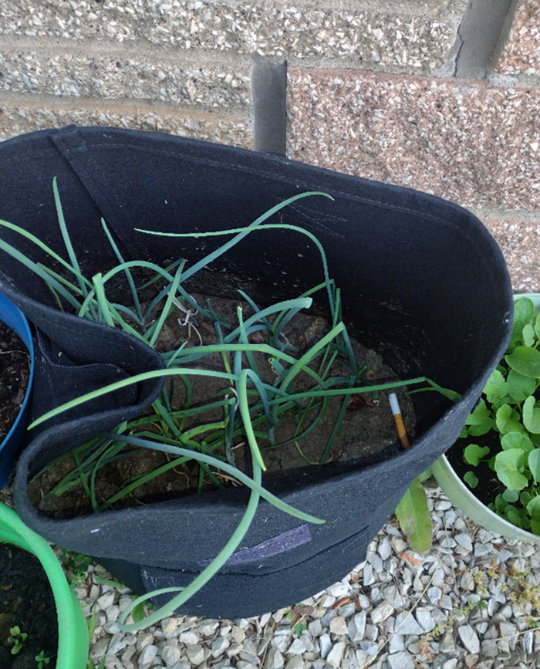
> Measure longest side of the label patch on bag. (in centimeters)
Approx. 8.5 cm
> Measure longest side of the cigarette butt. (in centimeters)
Approx. 5.2 cm
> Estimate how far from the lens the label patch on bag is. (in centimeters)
Approx. 60.0 cm
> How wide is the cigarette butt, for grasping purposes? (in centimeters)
Approx. 0.7 cm
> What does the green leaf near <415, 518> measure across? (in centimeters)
Approx. 3.3 cm
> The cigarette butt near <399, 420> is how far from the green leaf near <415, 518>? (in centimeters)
Approx. 12.8 cm
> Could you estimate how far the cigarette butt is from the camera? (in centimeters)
Approx. 74.0 cm
